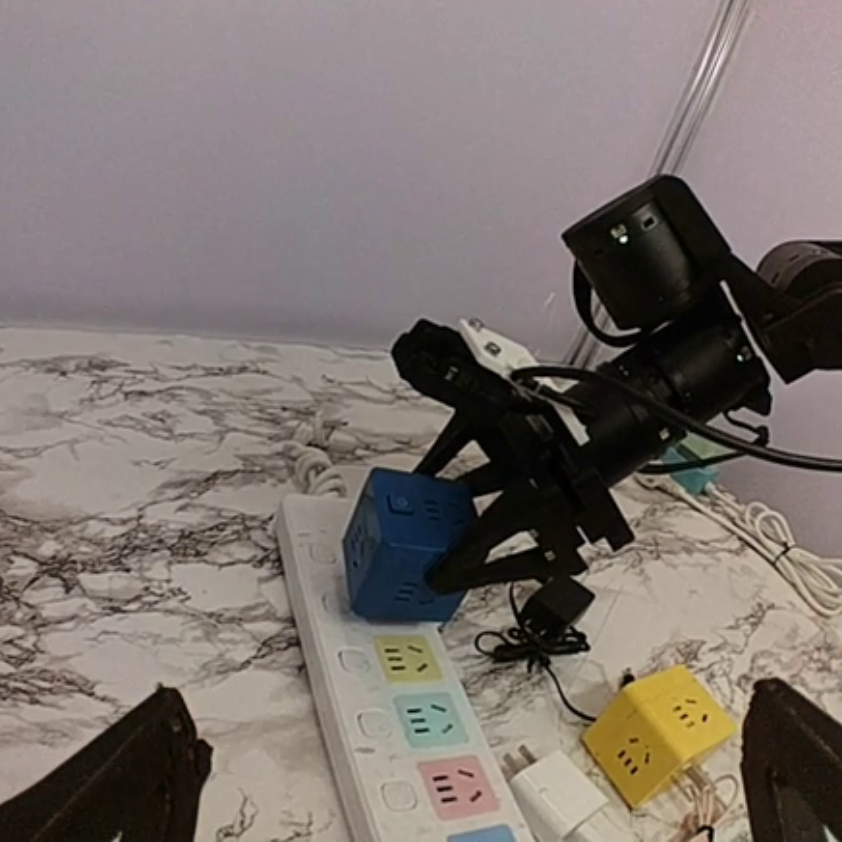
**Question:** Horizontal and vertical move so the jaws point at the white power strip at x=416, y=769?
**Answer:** 1.0 in to the left and 7.6 in down

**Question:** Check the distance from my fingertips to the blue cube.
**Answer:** 9.3 in

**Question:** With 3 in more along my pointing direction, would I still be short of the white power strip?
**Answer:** yes

